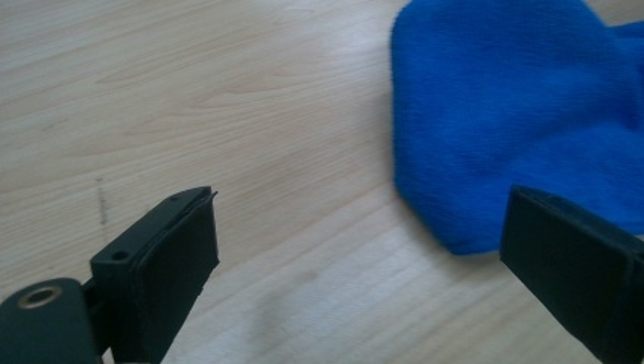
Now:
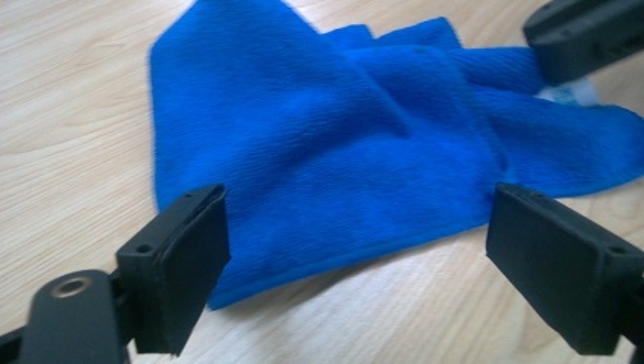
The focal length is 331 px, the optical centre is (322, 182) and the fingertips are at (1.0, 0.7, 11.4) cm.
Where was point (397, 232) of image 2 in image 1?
[628, 218]
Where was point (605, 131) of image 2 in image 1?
out of view
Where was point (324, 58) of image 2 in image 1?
[598, 39]
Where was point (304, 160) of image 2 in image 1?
[546, 135]
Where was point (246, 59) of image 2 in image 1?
[509, 32]
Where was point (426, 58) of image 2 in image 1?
out of view
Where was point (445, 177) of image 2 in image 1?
out of view
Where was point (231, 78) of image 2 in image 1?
[487, 48]
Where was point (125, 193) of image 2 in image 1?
[341, 141]
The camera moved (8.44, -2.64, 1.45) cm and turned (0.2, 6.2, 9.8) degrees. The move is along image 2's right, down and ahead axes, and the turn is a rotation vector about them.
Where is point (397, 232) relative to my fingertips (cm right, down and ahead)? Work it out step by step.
Match in image 1: (628, 218)
Lens distortion: small
Without the rotation = (628, 218) rotated by (-0.2, -6.2, -9.8) degrees = (569, 171)
Shift in x = 569 − 397 = 172 px
Pixels from centre = 569 − 322 = 247 px
Depth = (focal length × move right − pixels from centre × move ahead) ÷ shift = (331 × 8.44 − 247 × 1.45) ÷ 172 = (2793.64 − 358.15) ÷ 172 = 2435.49 ÷ 172 = 14.2 cm
Right of the camera = (x − centre x) × depth ÷ focal length = (397 − 322) × 14.2 ÷ 331 = 3.2 cm
Down from the camera = (y − centre y) × depth ÷ focal length = (232 − 182) × 14.2 ÷ 331 = 2.1 cm
Offset = (right, down, depth) − fingertips = (3.2, 2.1, 14.2) − (1.0, 0.7, 11.4) = (2.2, 1.4, 2.8) cm
Would closing now pinch that exact spot? no
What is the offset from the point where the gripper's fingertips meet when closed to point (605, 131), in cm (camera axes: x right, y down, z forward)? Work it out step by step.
Match in image 1: out of view, so can't triangulate
Depth by eye ≈ 15.8 cm
Right of the camera ≈ 13.7 cm
Down from the camera ≈ -2.5 cm
Offset = (right, down, depth) − fingertips = (13.7, -2.5, 15.8) − (1.0, 0.7, 11.4) = (12.7, -3.2, 4.4) cm
Would closing now pinch that exact spot? no
